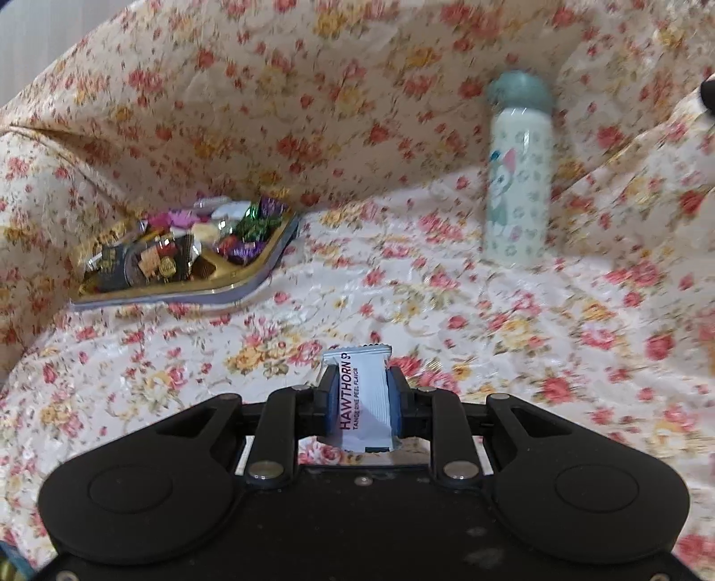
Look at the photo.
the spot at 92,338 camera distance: 27.8 centimetres.
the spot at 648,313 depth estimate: 20.2 centimetres.
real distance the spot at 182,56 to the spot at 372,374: 39.9 centimetres.
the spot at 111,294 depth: 29.2 centimetres.
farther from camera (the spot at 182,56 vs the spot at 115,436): The spot at 182,56.
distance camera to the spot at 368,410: 11.9 centimetres.
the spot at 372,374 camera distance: 13.6 centimetres.
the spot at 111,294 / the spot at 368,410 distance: 33.5 centimetres.
